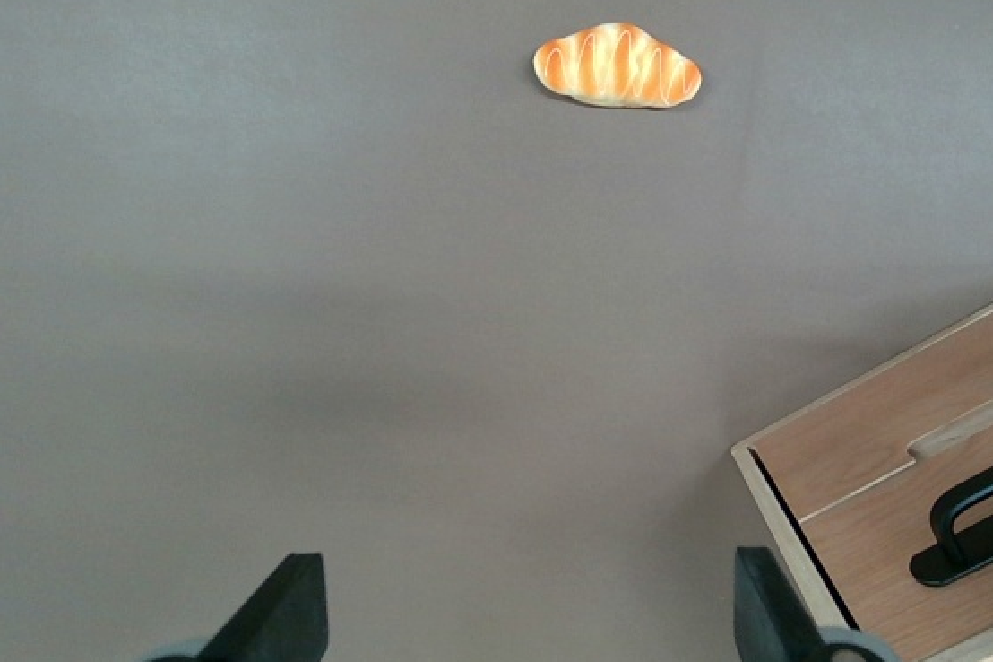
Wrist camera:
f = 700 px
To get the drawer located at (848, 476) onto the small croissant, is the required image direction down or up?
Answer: Up
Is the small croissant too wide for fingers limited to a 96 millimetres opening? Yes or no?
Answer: No
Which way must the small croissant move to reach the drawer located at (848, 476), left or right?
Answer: Right
